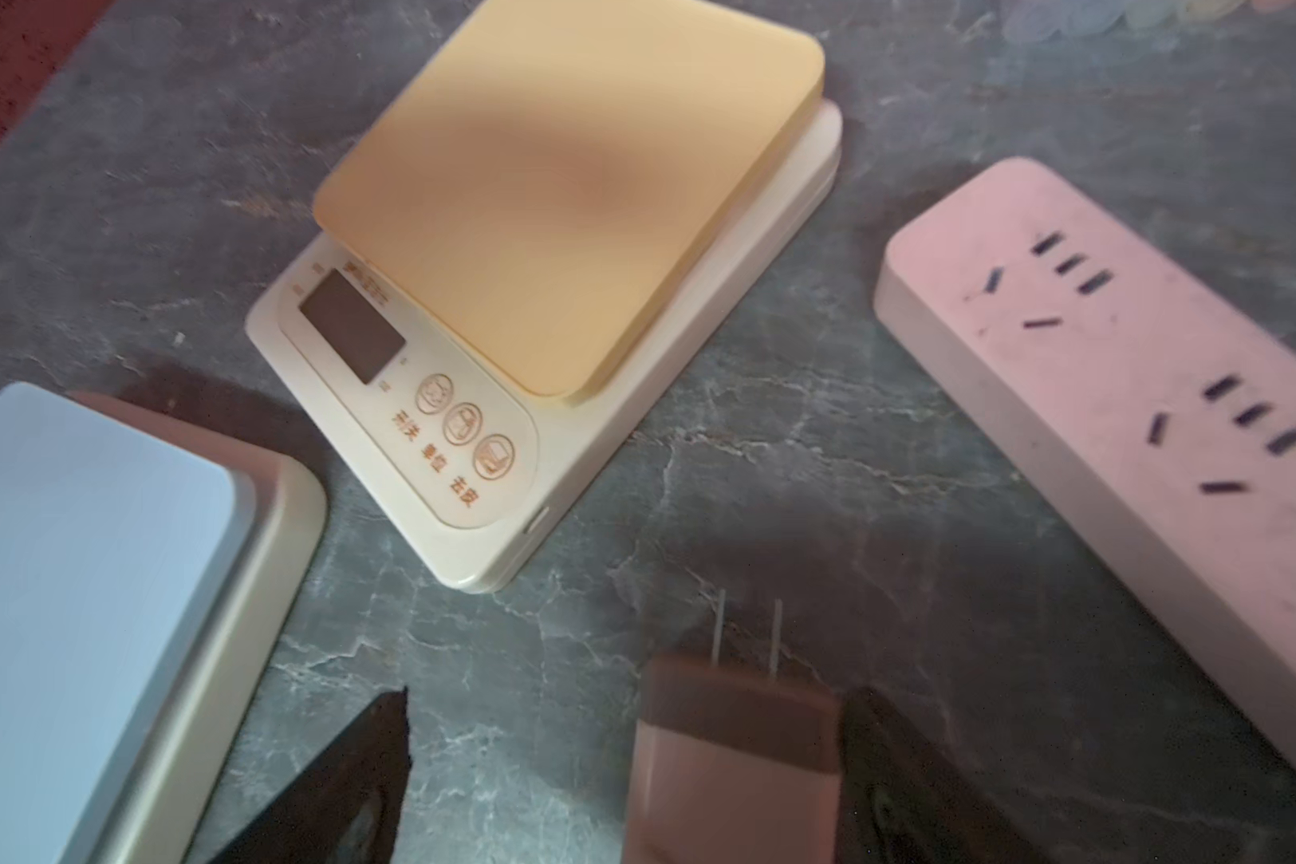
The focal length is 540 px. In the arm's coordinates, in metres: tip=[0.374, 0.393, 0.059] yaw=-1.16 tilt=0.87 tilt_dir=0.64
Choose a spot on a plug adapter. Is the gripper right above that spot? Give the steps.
Plug adapter: pixel (729, 789)
Where the gripper would land: (650, 712)
Gap right in the image ≈ 0.016 m
Gap up in the image ≈ -0.013 m
Image right, in the arm's axes = (cos(yaw), sin(yaw)) = (cos(-1.16), sin(-1.16)) = (0.399, -0.917)
Image up, in the arm's axes = (-sin(yaw), cos(yaw)) = (0.917, 0.399)
Move = gap right × image right + gap up × image up = 0.016 × (0.399, -0.917) + (-0.013) × (0.917, 0.399) = (-0.006, -0.020) m
New position = tip + move = (0.374, 0.393) + (-0.006, -0.020) = (0.368, 0.373) m
Distance to move = √((-0.006)² + (-0.020)²) = 0.021 m
Lined up (within 0.02 m)? 0.021 ≥ 0.02, so no
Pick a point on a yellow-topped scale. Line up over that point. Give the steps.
Yellow-topped scale: pixel (565, 175)
Where the gripper would land: (650, 712)
Gap right in the image ≈ -0.021 m
Gap up in the image ≈ 0.135 m
Image right, in the arm's axes = (cos(yaw), sin(yaw)) = (cos(-1.16), sin(-1.16)) = (0.399, -0.917)
Image up, in the arm's axes = (-sin(yaw), cos(yaw)) = (0.917, 0.399)
Move = gap right × image right + gap up × image up = -0.021 × (0.399, -0.917) + 0.135 × (0.917, 0.399) = (0.115, 0.073) m
New position = tip + move = (0.374, 0.393) + (0.115, 0.073) = (0.489, 0.466) m
Distance to move = √(0.115² + 0.073²) = 0.136 m
Lined up to begin with (within 0.02 m)? 0.136 ≥ 0.02, so no
